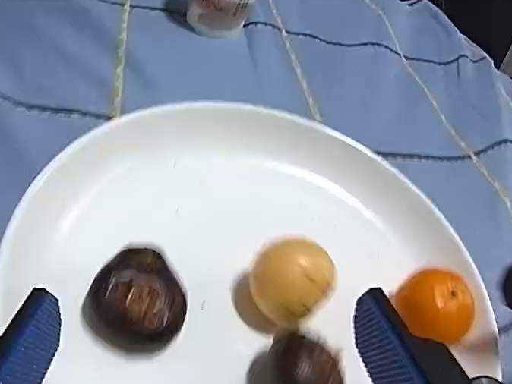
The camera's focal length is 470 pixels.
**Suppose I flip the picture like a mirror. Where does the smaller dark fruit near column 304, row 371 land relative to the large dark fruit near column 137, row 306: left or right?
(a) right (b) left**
b

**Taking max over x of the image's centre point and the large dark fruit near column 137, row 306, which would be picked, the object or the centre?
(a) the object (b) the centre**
b

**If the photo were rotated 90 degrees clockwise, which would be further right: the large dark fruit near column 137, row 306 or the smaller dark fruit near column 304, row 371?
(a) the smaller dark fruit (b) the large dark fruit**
b

